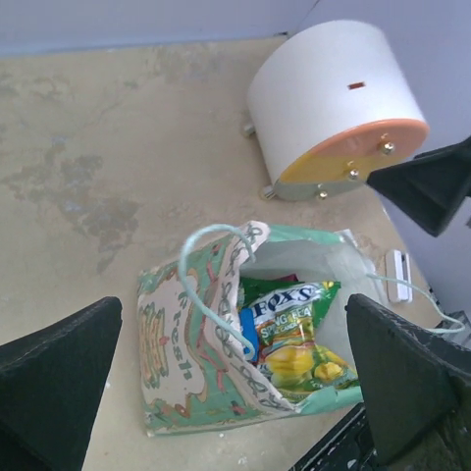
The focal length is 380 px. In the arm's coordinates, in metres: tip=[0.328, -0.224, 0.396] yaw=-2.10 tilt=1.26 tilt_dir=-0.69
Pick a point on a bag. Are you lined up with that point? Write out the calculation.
Bag: at (200, 383)
Going straight down, the gripper lands at: (101, 366)
Error right in the picture ≈ 0.061 m
Error up in the picture ≈ -0.023 m
Picture right, in the arm's axes = (cos(yaw), sin(yaw)) = (cos(-2.10), sin(-2.10)) = (-0.505, -0.863)
Picture up, in the arm's axes = (-sin(yaw), cos(yaw)) = (0.863, -0.505)
Move = error right * picture right + error up * picture up = 0.061 * (-0.505, -0.863) + (-0.023) * (0.863, -0.505) = (-0.051, -0.041) m
Target = tip + move = (0.328, -0.224) + (-0.051, -0.041) = (0.277, -0.265) m
Distance to move = sqrt((-0.051)^2 + (-0.041)^2) = 0.065 m
Lined up (within 0.02 m)? 0.065 >= 0.02, so no
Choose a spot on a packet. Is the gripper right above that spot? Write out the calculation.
Packet: at (300, 367)
Going straight down, the gripper lands at: (101, 366)
Error right in the picture ≈ 0.174 m
Error up in the picture ≈ -0.006 m
Picture right, in the arm's axes = (cos(yaw), sin(yaw)) = (cos(-2.10), sin(-2.10)) = (-0.505, -0.863)
Picture up, in the arm's axes = (-sin(yaw), cos(yaw)) = (0.863, -0.505)
Move = error right * picture right + error up * picture up = 0.174 * (-0.505, -0.863) + (-0.006) * (0.863, -0.505) = (-0.093, -0.147) m
Target = tip + move = (0.328, -0.224) + (-0.093, -0.147) = (0.235, -0.371) m
Distance to move = sqrt((-0.093)^2 + (-0.147)^2) = 0.174 m
Lined up (within 0.02 m)? 0.174 >= 0.02, so no
